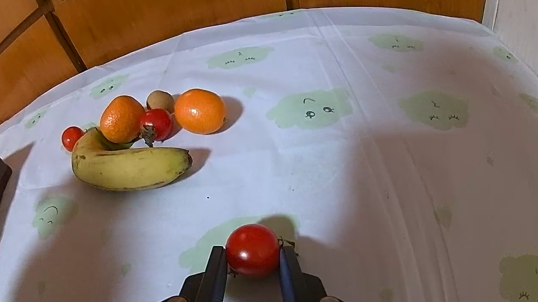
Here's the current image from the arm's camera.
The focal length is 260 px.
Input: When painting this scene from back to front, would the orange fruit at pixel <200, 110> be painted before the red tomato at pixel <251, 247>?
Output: yes
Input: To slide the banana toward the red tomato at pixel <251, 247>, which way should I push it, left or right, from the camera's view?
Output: right
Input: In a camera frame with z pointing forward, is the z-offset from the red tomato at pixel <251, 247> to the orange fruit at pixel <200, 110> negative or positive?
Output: positive
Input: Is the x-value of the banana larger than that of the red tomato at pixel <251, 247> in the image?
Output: no
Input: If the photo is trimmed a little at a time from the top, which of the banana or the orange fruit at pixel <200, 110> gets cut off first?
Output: the orange fruit
